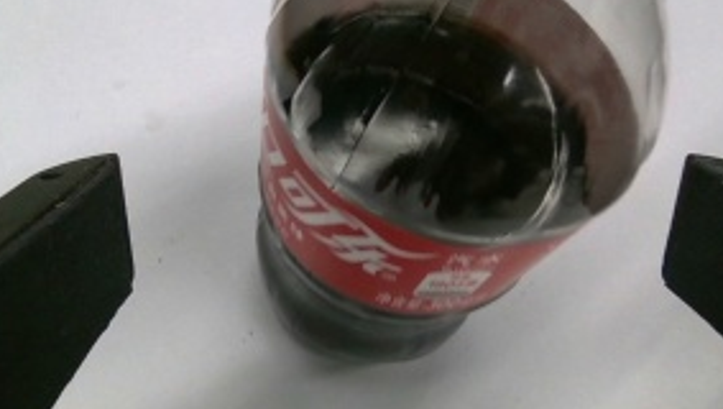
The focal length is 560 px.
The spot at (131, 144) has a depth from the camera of 18.1 centimeters.
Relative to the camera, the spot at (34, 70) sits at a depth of 18.7 centimeters.
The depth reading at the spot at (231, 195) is 18.0 centimeters.
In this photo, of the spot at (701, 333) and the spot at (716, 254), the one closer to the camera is the spot at (716, 254).
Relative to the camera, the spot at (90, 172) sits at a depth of 8.4 centimeters.
